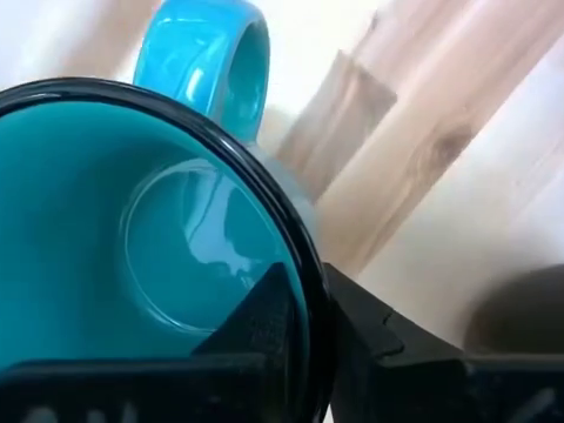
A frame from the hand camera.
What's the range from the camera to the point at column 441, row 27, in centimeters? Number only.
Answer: 24.6
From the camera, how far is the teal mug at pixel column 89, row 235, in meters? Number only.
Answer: 0.136
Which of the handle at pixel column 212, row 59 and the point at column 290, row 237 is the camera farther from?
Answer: handle at pixel column 212, row 59
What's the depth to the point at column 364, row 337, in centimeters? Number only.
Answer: 6.4
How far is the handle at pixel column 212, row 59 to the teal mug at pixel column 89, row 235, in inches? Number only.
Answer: 3.0
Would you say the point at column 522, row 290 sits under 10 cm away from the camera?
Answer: no
